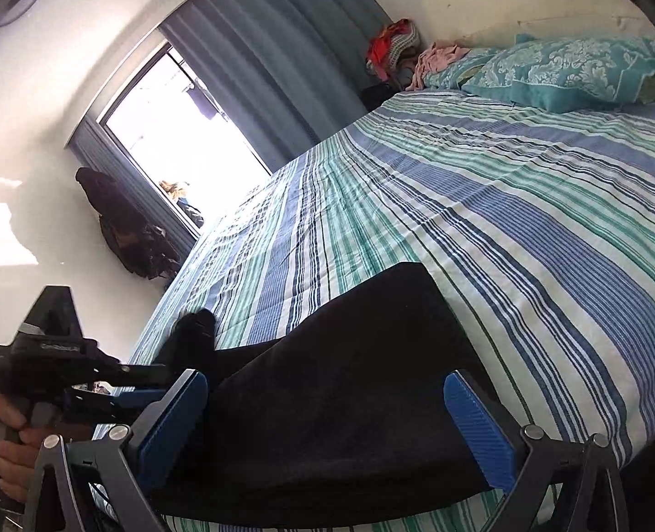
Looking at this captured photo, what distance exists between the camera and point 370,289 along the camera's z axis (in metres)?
0.225

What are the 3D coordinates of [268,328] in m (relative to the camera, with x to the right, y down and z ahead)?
(-0.075, 0.078, 0.341)

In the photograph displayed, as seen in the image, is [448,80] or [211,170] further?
[211,170]

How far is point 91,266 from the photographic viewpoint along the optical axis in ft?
6.291

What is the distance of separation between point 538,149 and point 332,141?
1179 mm

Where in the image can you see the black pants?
(343, 388)

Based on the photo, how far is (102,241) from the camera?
2138 mm

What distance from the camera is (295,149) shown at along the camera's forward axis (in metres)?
2.477

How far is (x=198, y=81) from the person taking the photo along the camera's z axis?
6.928 feet

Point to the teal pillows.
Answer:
(562, 75)

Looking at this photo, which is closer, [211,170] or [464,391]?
[464,391]

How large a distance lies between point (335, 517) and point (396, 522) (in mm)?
38

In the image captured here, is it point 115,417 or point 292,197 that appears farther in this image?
point 292,197

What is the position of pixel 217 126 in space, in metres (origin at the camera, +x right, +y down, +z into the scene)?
(-1.334, -1.746, 2.965)

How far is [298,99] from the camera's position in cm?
218.9

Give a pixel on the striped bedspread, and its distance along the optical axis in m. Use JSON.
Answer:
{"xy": [480, 214], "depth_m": 0.283}

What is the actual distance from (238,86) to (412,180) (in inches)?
97.98

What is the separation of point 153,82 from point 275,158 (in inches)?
76.61

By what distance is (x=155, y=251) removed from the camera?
2396 millimetres

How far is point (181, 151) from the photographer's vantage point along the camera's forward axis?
306.5 cm
